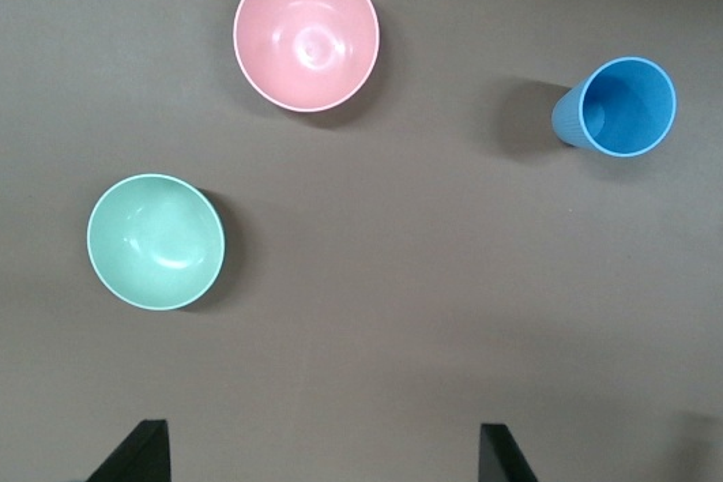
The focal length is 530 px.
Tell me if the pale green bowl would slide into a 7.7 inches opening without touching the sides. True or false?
True
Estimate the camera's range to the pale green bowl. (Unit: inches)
22.0
